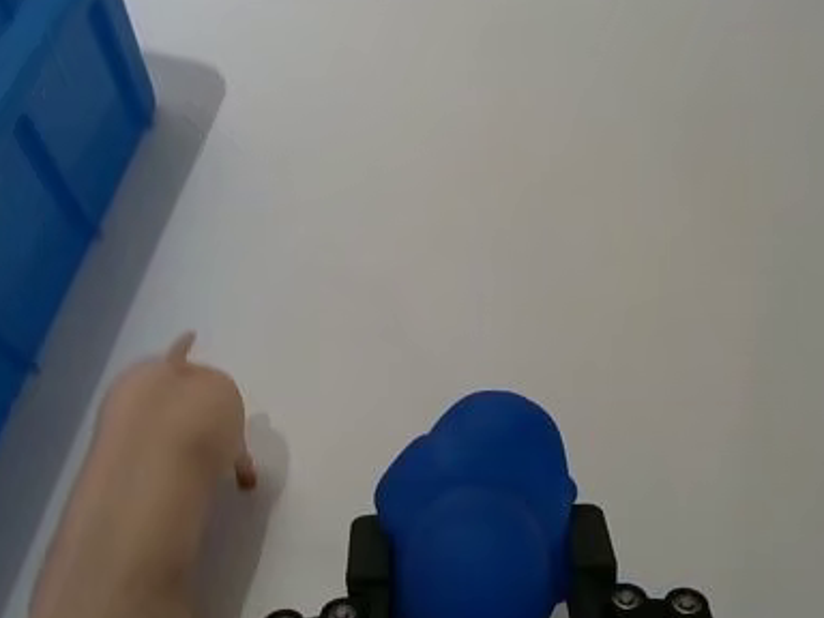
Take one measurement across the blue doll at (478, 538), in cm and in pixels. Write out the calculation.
Physical span ≈ 3.4 cm
Edges: (393, 555), (570, 520)
Apparent span = sqrt((570 - 393)^2 + (555 - 520)^2) = 180 px
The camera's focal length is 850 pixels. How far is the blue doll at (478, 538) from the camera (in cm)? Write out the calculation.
Depth = focal length * physical span / apparent span = 850 * 3.4 / 180 = 16.1 cm
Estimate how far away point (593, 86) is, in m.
0.30
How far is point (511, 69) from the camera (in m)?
0.30
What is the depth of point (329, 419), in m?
0.23
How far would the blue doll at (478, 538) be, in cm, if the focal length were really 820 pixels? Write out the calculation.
Depth = focal length * physical span / apparent span = 820 * 3.4 / 180 = 15.5 cm
